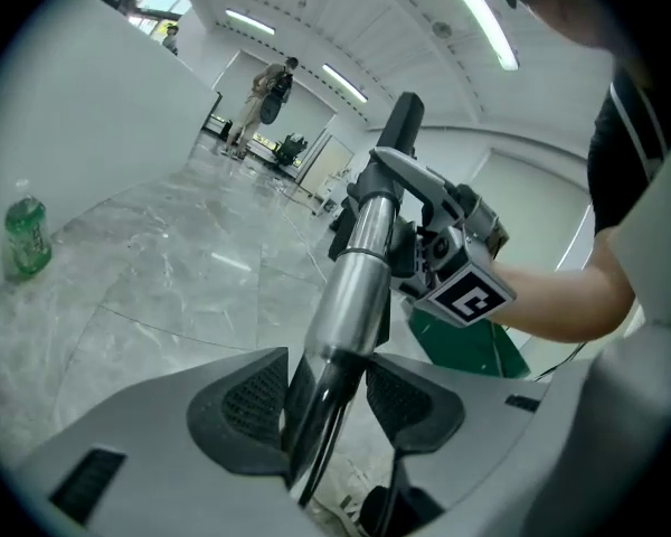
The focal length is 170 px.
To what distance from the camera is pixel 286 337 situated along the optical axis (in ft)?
1.650

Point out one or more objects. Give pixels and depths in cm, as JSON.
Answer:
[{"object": "metal vacuum wand", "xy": [358, 276], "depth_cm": 9.6}]

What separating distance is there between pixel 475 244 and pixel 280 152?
4691 millimetres

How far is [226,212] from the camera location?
2.705 feet

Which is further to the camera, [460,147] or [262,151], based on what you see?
[262,151]

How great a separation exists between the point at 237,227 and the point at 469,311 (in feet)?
3.085

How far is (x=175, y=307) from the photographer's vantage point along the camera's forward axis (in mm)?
315

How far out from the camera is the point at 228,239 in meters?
0.663

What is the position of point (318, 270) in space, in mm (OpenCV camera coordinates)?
(-107, 10, 1042)

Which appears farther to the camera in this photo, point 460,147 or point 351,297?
point 460,147

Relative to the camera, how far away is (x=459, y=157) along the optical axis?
79.89 inches

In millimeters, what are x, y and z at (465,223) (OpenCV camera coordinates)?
(119, -41, 131)

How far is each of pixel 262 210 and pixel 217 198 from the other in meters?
0.365

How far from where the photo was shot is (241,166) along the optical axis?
197.5 centimetres

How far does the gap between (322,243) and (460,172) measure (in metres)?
2.304

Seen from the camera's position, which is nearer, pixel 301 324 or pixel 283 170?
pixel 301 324

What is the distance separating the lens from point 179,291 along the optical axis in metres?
0.351

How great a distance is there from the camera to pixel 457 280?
116 millimetres
